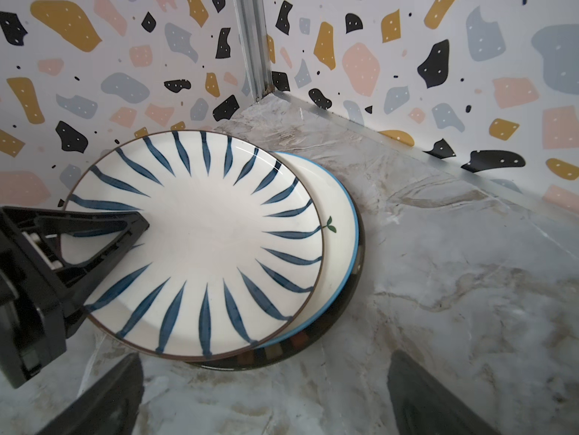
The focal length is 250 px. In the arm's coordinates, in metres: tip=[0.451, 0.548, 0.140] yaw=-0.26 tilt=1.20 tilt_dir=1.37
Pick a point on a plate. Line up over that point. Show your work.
Plate: pixel (206, 288)
Where the gripper would land: (287, 408)
Error right in the image ≈ -0.057 m
Error up in the image ≈ 0.071 m
Image right, in the arm's axes = (cos(yaw), sin(yaw)) = (cos(-0.26), sin(-0.26)) = (0.966, -0.257)
Image up, in the arm's axes = (-sin(yaw), cos(yaw)) = (0.257, 0.966)
Move = error right · image right + error up · image up = -0.057 · (0.966, -0.257) + 0.071 · (0.257, 0.966) = (-0.037, 0.083) m
Goal = tip + move = (0.451, 0.548) + (-0.037, 0.083) = (0.414, 0.631) m
Distance to move = √((-0.037)² + 0.083²) = 0.091 m
Lined up to begin with (within 0.02 m)? 0.091 ≥ 0.02, so no
